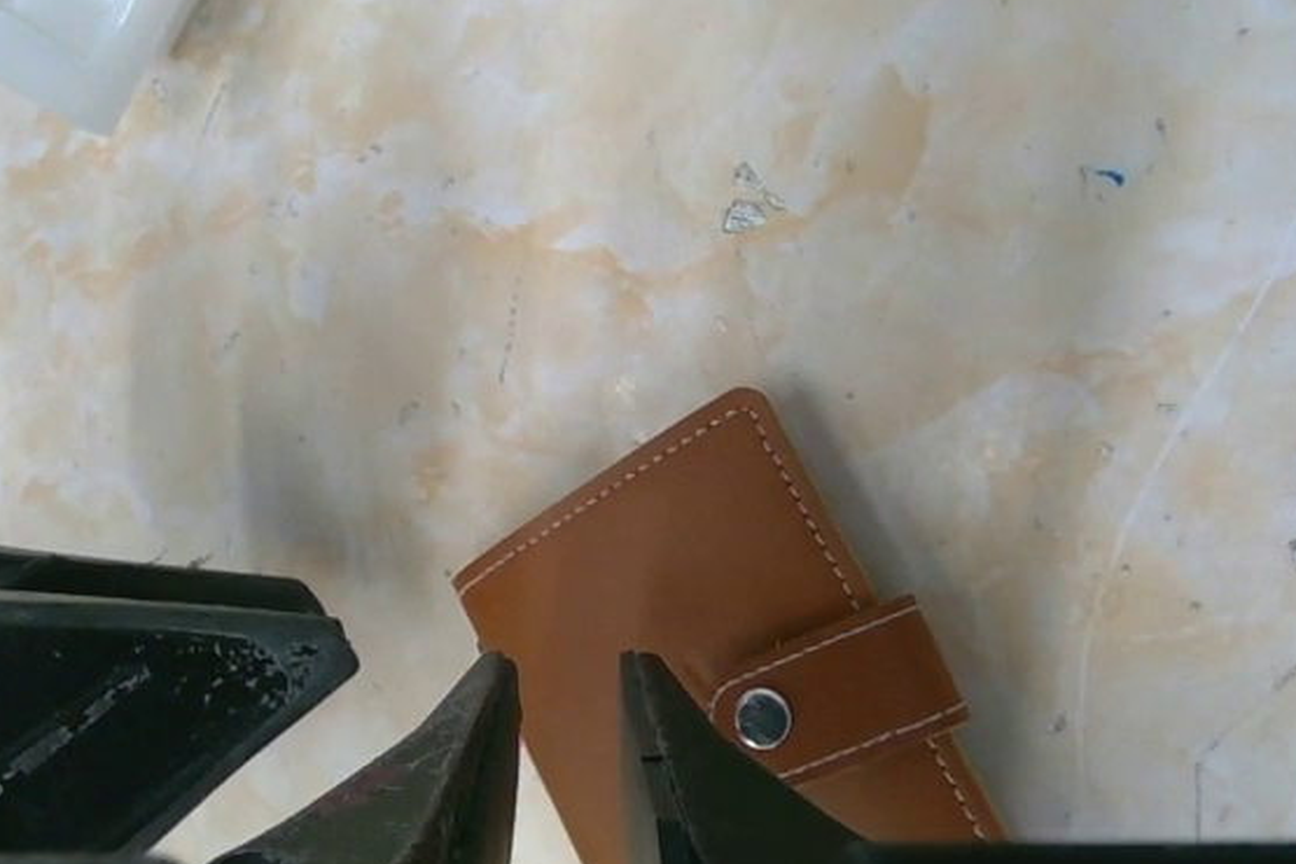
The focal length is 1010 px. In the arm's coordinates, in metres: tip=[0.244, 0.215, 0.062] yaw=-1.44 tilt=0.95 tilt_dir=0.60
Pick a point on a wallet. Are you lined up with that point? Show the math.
Wallet: at (683, 563)
Spot straight below the gripper: (680, 636)
Offset right in the picture ≈ 0.001 m
Offset up in the picture ≈ 0.013 m
Picture right, in the arm's axes = (cos(yaw), sin(yaw)) = (cos(-1.44), sin(-1.44)) = (0.130, -0.991)
Picture up, in the arm's axes = (-sin(yaw), cos(yaw)) = (0.991, 0.130)
Move = offset right × picture right + offset up × picture up = 0.001 × (0.130, -0.991) + 0.013 × (0.991, 0.130) = (0.013, 0.001) m
New position = tip + move = (0.244, 0.215) + (0.013, 0.001) = (0.257, 0.216) m
Length of the move = √(0.013² + 0.001²) = 0.013 m
Lined up (within 0.02 m)? 0.013 < 0.02, so yes
